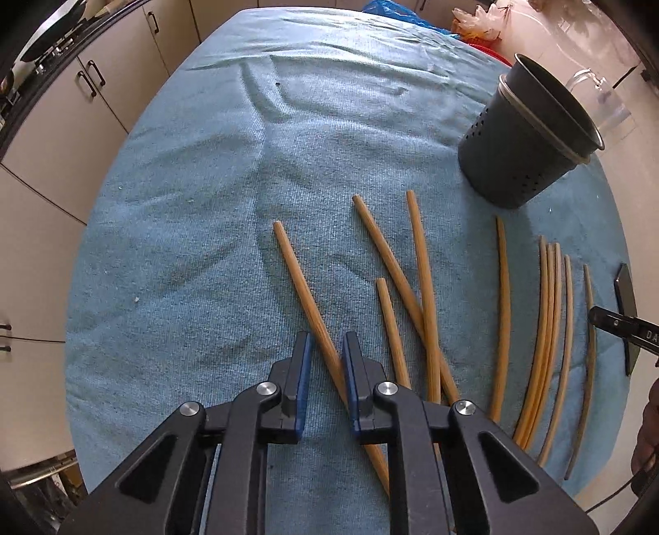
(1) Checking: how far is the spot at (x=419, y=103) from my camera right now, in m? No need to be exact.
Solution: 0.18 m, roughly.
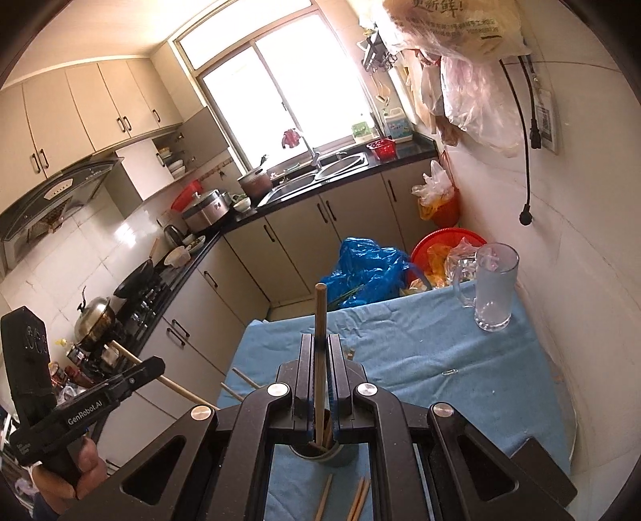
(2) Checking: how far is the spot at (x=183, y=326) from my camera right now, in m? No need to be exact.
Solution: 1.13 m, roughly.
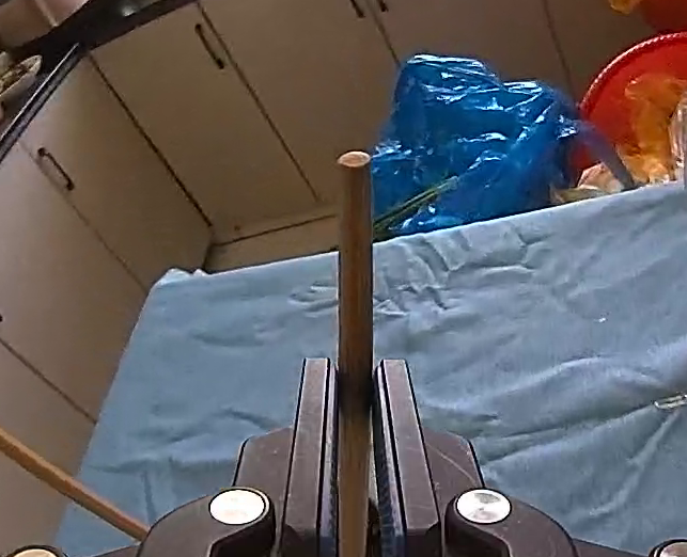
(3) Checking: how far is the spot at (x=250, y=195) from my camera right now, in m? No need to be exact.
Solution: 1.85 m, roughly.
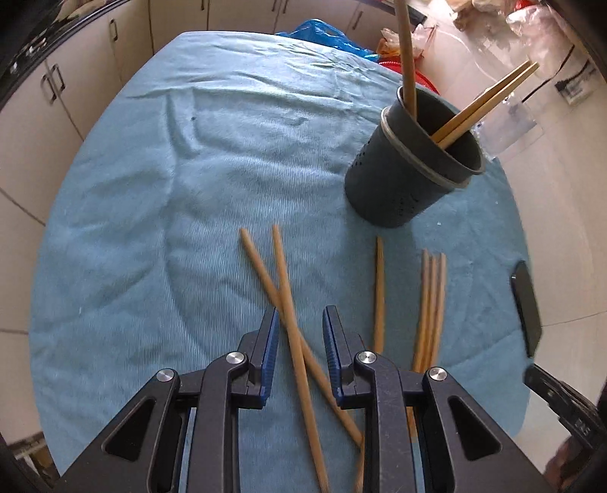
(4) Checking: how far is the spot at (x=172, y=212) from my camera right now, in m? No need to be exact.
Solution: 0.16 m, roughly.
